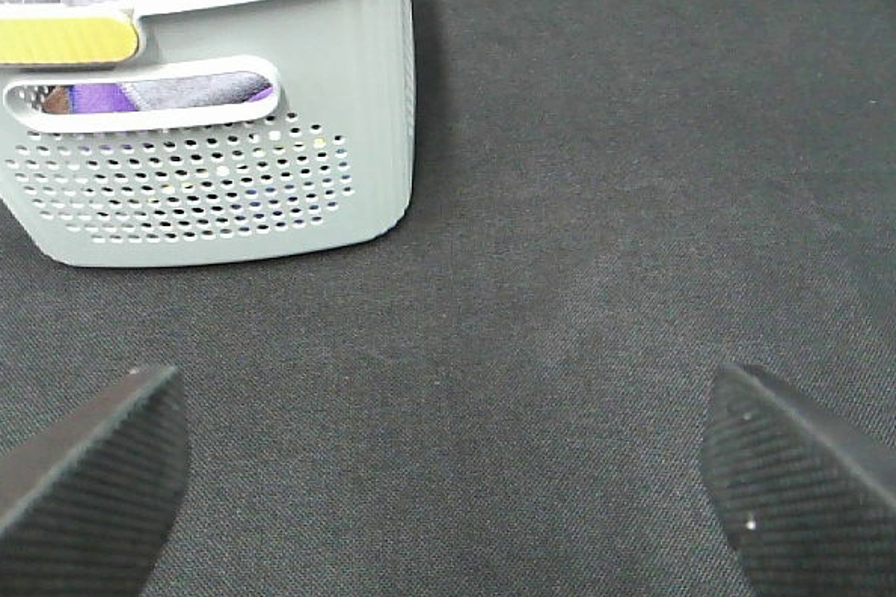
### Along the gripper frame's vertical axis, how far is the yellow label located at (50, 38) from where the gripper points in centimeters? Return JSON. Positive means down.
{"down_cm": -3.5}

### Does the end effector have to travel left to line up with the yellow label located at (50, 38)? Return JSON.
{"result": true}

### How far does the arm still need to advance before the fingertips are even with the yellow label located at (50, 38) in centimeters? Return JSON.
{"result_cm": 19.9}

